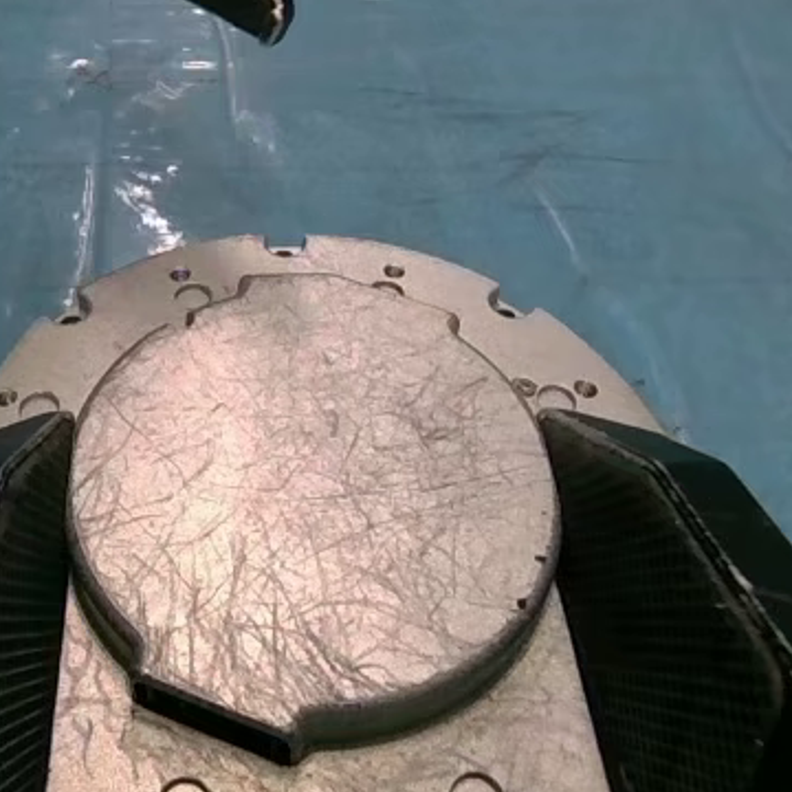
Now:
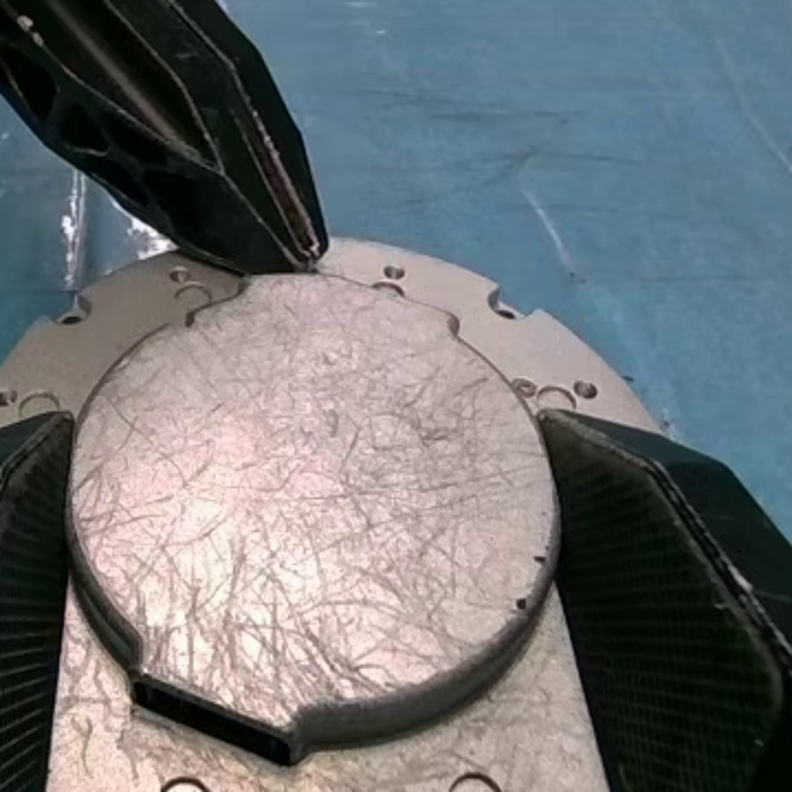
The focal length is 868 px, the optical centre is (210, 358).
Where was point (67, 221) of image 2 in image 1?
[76, 215]
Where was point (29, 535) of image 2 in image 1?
on the gripper
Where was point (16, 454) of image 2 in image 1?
on the gripper
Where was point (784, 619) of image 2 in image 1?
on the gripper
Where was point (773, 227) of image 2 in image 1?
[789, 230]
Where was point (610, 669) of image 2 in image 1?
on the gripper
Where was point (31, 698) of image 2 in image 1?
on the gripper
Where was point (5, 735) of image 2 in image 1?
on the gripper
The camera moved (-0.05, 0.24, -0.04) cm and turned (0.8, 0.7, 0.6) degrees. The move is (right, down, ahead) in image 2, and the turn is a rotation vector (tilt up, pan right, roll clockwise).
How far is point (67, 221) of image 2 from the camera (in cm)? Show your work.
In image 1: (76, 215)
Lens distortion: small
Corrected for the turn = (76, 215) rotated by (-0.8, -0.7, -0.6) degrees = (64, 229)
Shift in y = 229 - 221 = 8 px, too small to triangulate
Estimated depth: about 19.4 cm
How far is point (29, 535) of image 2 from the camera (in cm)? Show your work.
In image 1: it moves with the camera, so can't triangulate
Estimated depth: about 8.1 cm
